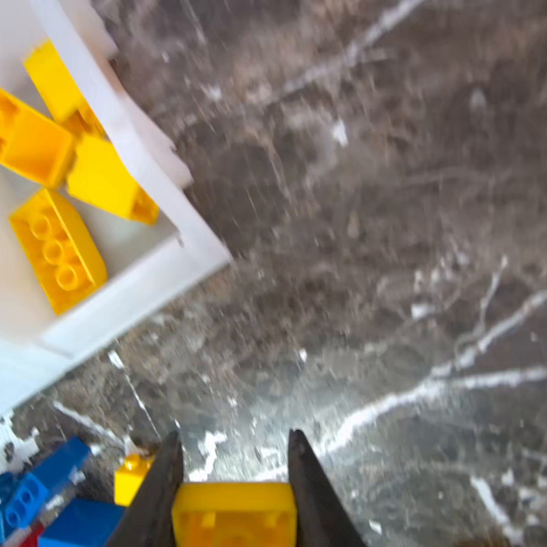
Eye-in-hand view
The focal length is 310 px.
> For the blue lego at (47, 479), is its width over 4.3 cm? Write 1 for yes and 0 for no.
0
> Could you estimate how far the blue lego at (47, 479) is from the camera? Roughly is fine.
About 18 cm
